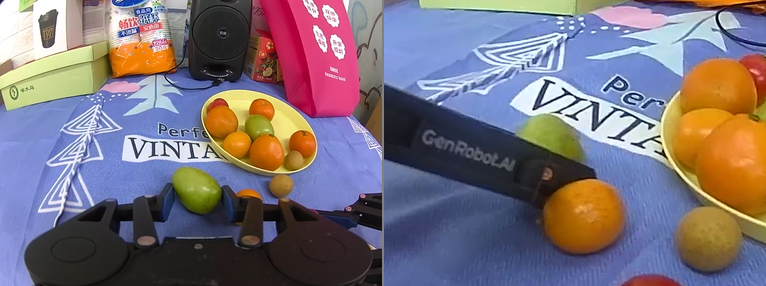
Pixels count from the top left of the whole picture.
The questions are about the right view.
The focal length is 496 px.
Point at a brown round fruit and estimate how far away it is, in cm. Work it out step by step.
Position in the image: (708, 239)
Opposite edges: (681, 218), (734, 261)
Size in pixels = √((734 − 681)² + (261 − 218)²) = 68 px
Actual size ≈ 2.7 cm
Distance from the camera = focal length × actual size / size in pixels = 496 × 2.7 / 68 = 19.7 cm
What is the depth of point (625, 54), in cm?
35.5
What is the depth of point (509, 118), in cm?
29.7
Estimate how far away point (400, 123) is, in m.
0.125
